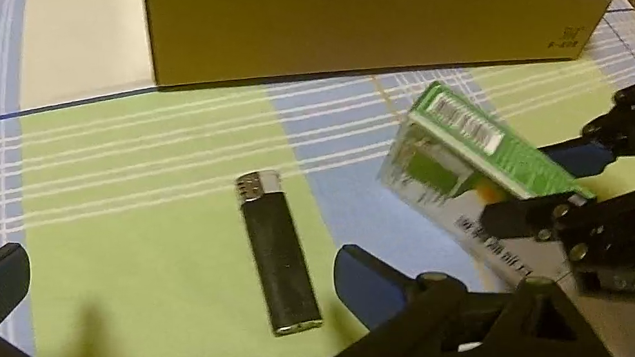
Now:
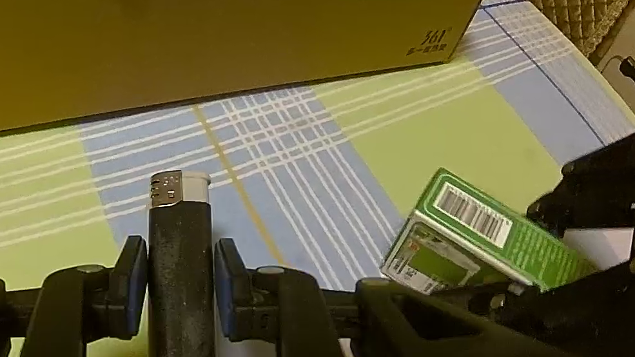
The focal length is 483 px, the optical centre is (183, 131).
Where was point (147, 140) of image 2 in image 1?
[333, 104]
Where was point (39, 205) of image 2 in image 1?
[233, 158]
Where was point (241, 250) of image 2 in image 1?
[422, 211]
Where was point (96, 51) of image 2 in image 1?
[304, 13]
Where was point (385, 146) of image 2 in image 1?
[532, 129]
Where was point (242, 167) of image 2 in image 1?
hidden
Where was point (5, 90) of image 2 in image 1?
[208, 42]
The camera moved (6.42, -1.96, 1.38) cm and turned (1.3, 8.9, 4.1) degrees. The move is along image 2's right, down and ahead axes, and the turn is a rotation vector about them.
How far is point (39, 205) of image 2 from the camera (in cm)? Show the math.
Match in image 1: (233, 158)
Lens distortion: too large to triangulate
Depth by eye ≈ 24.4 cm
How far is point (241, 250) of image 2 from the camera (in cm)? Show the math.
Match in image 1: (422, 211)
Lens distortion: too large to triangulate
Depth by eye ≈ 23.5 cm
